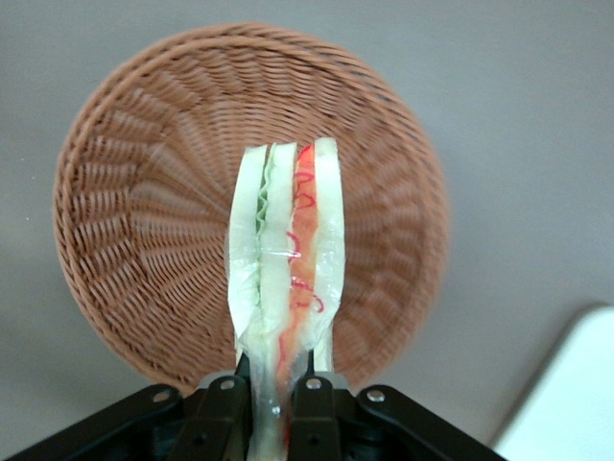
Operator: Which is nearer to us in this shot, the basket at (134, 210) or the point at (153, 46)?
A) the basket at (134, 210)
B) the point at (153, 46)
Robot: B
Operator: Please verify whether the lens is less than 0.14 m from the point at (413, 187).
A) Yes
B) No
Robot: B
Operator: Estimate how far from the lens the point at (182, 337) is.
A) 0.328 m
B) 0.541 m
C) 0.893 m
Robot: A
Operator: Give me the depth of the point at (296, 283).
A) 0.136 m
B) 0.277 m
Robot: A
